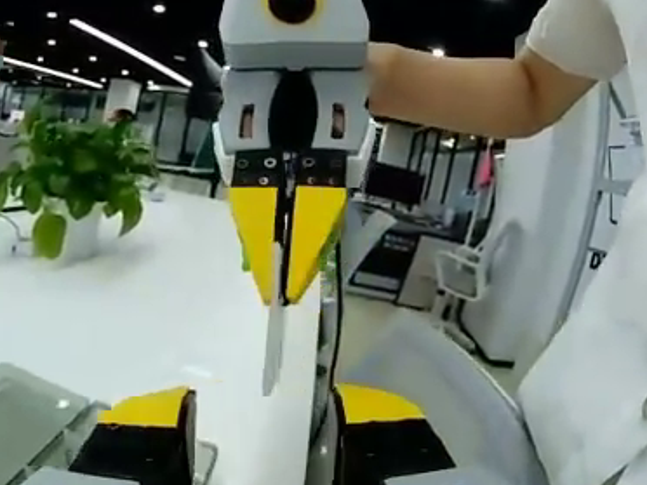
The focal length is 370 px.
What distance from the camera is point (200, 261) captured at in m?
0.815

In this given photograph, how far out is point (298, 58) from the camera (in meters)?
0.172

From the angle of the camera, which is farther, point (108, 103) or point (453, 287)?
point (108, 103)

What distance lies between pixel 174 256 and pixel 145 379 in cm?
48.4

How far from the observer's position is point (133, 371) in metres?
0.361

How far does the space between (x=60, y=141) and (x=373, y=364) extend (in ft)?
2.047

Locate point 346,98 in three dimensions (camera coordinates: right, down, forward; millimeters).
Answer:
(13, -71, 172)

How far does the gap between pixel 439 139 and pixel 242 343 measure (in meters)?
5.183

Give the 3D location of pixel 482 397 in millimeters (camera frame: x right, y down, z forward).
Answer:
(124, 115, 240)

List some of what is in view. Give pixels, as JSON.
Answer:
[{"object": "clear divider", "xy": [272, 345]}]

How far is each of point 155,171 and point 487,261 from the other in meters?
2.270

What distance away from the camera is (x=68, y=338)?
366 millimetres

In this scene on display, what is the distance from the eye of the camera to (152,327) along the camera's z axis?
0.469 meters

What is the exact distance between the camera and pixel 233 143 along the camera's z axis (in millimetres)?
157

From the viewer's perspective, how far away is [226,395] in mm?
379

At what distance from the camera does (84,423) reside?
0.718 ft

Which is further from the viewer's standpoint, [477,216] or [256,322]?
[477,216]

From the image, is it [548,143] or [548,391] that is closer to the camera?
[548,391]
